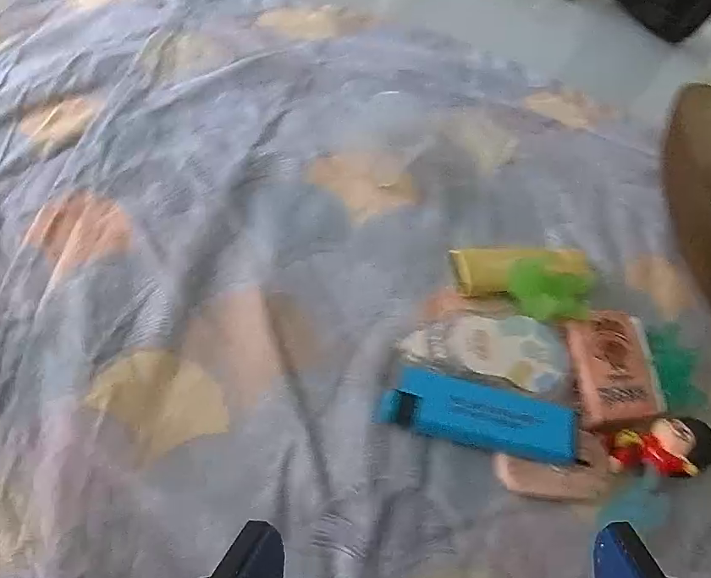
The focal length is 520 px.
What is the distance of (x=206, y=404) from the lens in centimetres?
19.1

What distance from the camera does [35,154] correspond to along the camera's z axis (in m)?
0.23

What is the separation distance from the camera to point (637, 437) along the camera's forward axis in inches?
8.20

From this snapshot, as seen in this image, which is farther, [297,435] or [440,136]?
[440,136]

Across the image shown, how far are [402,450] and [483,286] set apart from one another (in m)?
0.09

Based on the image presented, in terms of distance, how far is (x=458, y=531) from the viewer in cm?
18.6

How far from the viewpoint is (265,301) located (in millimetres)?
218

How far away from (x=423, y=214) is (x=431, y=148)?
2.00 inches

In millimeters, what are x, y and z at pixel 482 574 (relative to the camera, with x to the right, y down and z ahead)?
(48, 112, 179)

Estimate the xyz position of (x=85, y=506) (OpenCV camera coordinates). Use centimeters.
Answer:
(-10.2, 7.2, 16.0)

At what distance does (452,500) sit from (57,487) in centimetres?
15.6

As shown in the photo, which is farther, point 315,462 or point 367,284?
point 367,284

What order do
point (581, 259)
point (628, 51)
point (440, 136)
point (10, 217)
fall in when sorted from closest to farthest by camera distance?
point (10, 217) → point (581, 259) → point (440, 136) → point (628, 51)

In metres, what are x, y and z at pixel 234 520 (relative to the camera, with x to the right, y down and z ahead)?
(-0.046, 0.081, 0.170)

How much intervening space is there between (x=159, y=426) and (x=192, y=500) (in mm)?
31

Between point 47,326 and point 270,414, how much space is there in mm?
102

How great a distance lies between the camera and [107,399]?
0.18 metres

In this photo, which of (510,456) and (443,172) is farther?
(443,172)

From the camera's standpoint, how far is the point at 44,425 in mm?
170

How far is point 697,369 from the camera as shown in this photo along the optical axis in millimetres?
261

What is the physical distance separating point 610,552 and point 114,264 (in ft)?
0.69

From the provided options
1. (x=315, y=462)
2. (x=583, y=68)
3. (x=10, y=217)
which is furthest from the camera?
(x=583, y=68)

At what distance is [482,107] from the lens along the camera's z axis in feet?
1.05
